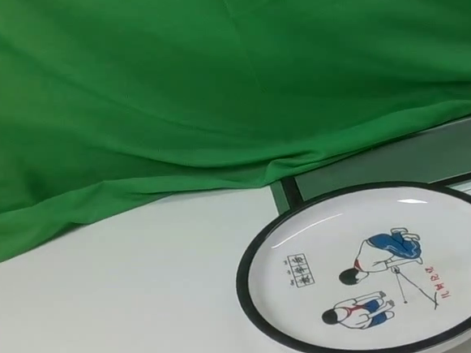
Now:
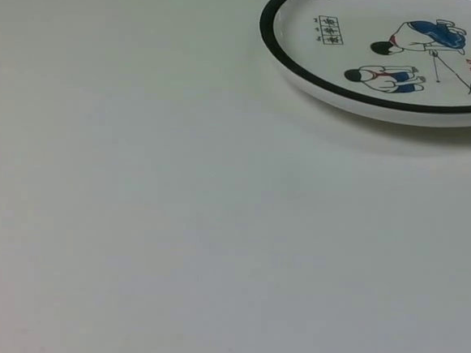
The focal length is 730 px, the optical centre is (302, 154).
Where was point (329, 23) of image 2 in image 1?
[298, 262]
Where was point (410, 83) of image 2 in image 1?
[382, 312]
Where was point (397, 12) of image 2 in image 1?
[355, 231]
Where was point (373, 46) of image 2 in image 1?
[341, 277]
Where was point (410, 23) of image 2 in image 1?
[369, 241]
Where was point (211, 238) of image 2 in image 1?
out of view
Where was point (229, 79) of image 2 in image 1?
[223, 351]
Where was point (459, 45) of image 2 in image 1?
[415, 253]
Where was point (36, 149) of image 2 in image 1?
out of view
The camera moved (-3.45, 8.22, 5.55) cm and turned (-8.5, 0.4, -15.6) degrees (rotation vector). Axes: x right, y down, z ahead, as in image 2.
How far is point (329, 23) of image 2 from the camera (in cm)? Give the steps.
In image 1: (298, 262)
Lens distortion: small
Corrected for the turn = (298, 262) rotated by (8.5, -0.4, 15.6) degrees = (279, 149)
Disparity in y = 149 - 23 = 126 px
Pixels from centre = 149 - 154 = -5 px
Depth = (focal length · move down - pixels from centre · move ahead) / disparity = (730 · 8.22 - (-5) · 5.55) / 126 = (6000.6 - (-27.75)) / 126 = 6028.35 / 126 = 47.8 cm
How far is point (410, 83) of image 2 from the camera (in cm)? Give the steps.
In image 1: (382, 312)
Lens distortion: small
Corrected for the turn = (382, 312) rotated by (8.5, -0.4, 15.6) degrees = (345, 217)
Disparity in y = 217 - 83 = 134 px
Pixels from centre = 217 - 154 = 63 px
Depth = (focal length · move down - pixels from centre · move ahead) / disparity = (730 · 8.22 - 63 · 5.55) / 134 = (6000.6 - 349.65) / 134 = 5650.95 / 134 = 42.2 cm
